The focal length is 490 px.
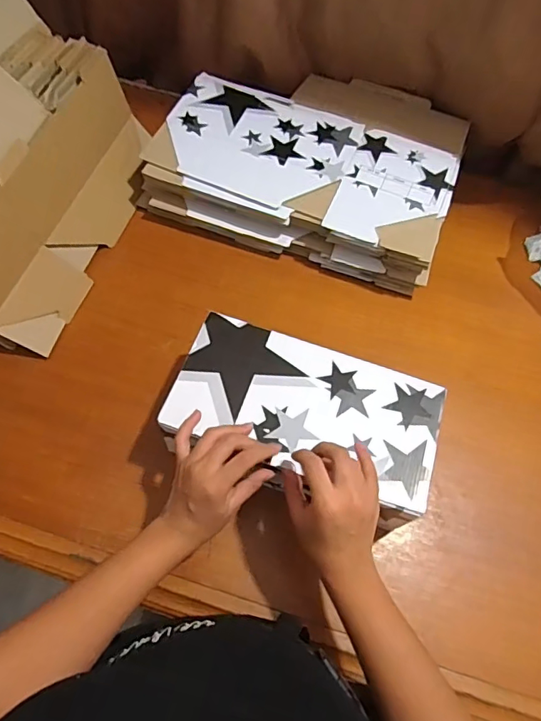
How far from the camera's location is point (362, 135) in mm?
737

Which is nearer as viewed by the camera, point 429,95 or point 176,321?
point 176,321

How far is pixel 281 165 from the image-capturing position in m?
0.708

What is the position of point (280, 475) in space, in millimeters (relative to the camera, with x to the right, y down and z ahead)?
(10, 118, 500)

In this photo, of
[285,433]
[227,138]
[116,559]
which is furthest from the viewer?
[227,138]

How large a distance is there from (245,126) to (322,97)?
0.677ft

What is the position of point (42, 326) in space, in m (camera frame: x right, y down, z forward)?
(-0.298, -0.045, 0.642)

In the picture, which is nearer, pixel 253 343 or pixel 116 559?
pixel 116 559

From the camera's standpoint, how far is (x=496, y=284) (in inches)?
29.76

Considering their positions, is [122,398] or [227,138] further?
[227,138]

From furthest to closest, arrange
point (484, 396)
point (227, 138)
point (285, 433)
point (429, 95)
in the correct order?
1. point (429, 95)
2. point (227, 138)
3. point (484, 396)
4. point (285, 433)

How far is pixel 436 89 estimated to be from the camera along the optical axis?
2.580 feet

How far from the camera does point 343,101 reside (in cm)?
85.5

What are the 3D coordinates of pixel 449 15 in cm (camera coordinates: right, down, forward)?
(24.7, -47.5, 67.6)

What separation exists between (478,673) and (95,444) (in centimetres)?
49.1

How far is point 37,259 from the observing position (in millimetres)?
652

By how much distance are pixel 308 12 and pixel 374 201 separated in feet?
1.053

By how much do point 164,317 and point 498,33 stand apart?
23.26 inches

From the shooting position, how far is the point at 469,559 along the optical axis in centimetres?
55.6

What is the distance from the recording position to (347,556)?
0.433m

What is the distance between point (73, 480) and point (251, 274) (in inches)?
14.54

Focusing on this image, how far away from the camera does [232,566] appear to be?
53.7 centimetres

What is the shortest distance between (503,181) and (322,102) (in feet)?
1.126
